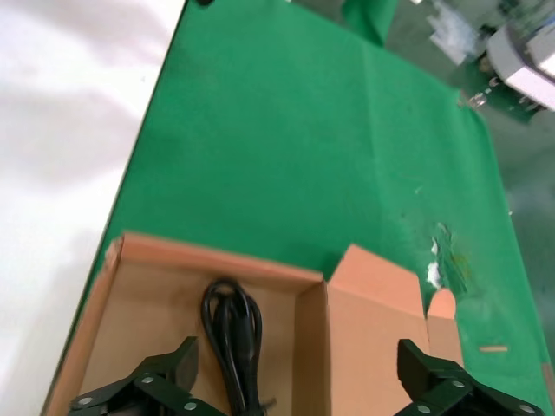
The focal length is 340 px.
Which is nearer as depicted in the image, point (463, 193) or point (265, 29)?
point (265, 29)

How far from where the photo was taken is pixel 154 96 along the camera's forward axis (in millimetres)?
371

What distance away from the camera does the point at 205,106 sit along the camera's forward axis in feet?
1.299

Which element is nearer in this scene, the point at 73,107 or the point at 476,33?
the point at 73,107

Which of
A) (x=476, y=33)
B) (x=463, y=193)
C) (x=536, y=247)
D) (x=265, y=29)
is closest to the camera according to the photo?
(x=265, y=29)

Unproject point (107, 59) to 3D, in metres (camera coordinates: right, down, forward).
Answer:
(-0.184, -0.163, 0.362)

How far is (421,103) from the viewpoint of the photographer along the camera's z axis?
0.604m

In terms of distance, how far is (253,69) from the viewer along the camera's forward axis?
1.490ft

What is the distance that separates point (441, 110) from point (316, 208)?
0.382 metres

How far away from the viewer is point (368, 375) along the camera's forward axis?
300 mm

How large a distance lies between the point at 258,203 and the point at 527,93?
2.850 metres

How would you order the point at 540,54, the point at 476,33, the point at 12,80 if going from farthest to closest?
1. the point at 476,33
2. the point at 540,54
3. the point at 12,80

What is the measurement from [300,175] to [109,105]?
0.220 m

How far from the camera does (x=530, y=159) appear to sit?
2357mm

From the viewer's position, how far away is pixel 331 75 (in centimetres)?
52.3

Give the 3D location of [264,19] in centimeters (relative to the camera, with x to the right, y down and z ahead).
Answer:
(-2.3, -28.7, 50.7)

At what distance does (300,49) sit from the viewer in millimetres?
516

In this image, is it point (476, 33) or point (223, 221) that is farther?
point (476, 33)

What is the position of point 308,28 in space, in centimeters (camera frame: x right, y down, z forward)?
(4.7, -29.5, 54.6)

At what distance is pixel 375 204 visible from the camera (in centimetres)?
44.8

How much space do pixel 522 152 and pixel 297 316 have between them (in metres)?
2.672

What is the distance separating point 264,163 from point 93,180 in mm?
179

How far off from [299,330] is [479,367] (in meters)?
0.254
